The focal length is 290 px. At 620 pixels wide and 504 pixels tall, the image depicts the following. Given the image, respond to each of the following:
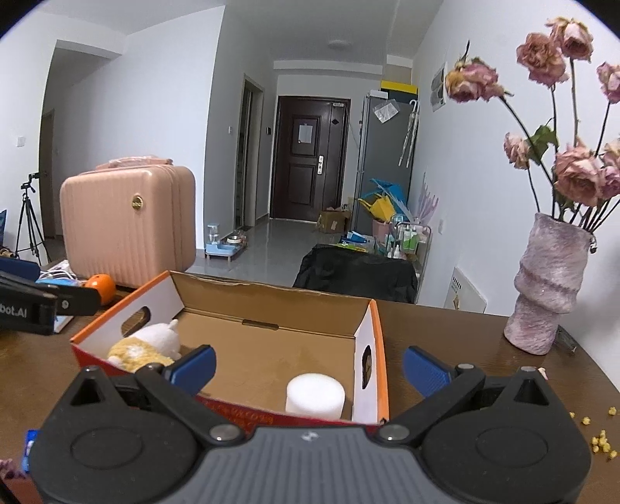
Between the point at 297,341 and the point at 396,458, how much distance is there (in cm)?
36.5

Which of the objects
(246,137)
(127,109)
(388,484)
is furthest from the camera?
(246,137)

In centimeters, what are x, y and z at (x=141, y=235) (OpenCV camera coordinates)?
(-29.0, -7.7, 42.9)

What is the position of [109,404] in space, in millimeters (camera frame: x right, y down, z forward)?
(-52, 32, 56)

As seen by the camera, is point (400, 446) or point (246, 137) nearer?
point (400, 446)

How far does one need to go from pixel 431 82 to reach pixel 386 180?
3.644 ft

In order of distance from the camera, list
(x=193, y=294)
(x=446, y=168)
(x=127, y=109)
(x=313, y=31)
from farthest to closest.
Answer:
(x=313, y=31), (x=127, y=109), (x=446, y=168), (x=193, y=294)

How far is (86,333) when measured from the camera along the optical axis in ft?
0.813

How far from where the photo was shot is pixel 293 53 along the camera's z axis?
320.7 cm

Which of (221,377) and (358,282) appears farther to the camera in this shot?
(358,282)

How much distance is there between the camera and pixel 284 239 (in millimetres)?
3751

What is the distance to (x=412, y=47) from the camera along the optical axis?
7.480 ft

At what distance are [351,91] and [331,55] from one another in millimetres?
721

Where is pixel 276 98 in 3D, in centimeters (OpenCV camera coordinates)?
(-56.1, -291.7, 395.2)

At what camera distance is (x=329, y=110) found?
396.6 centimetres

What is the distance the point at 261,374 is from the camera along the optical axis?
0.337 metres

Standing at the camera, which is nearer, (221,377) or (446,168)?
(221,377)

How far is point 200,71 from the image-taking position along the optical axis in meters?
2.057

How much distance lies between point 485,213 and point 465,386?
1.254 meters

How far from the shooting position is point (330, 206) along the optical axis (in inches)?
181.34

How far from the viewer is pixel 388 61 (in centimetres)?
267.6

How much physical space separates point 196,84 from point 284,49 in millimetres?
1782

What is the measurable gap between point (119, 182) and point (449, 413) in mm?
536
